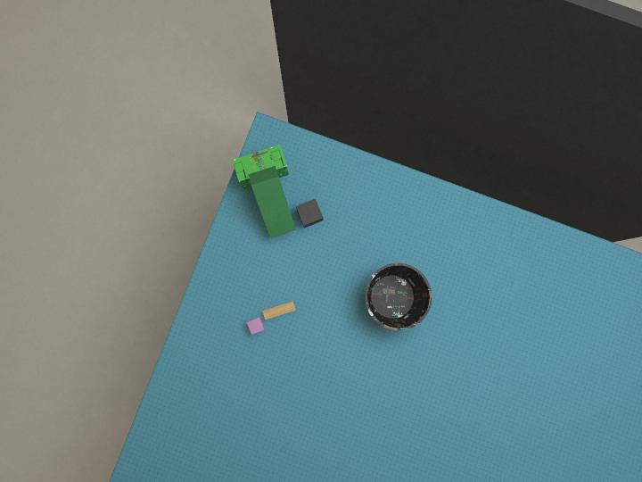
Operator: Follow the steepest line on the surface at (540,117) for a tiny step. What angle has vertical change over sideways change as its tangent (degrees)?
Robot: 90
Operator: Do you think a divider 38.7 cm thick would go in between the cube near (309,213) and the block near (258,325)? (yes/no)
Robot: No
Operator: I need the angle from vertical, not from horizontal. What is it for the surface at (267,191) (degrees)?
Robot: 49
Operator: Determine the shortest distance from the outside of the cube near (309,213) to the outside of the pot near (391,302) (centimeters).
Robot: 14.9
